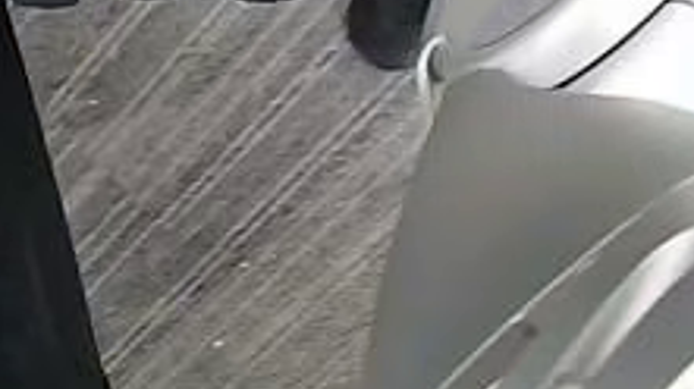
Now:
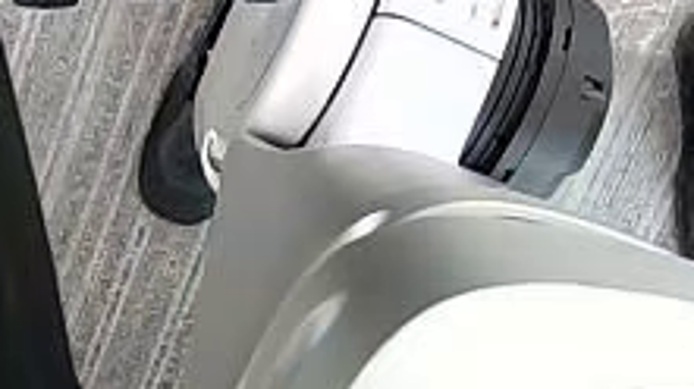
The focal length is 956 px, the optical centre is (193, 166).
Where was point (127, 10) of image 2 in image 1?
out of view
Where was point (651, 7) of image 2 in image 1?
out of view
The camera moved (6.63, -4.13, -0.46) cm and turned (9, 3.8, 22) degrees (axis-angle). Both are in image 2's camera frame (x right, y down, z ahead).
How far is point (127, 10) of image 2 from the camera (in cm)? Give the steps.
Same point in image 1: out of view, so can't triangulate
Depth by eye ≈ 63.2 cm
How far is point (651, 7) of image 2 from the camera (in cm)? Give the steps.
Same point in image 1: out of view, so can't triangulate
Depth by eye ≈ 59.8 cm
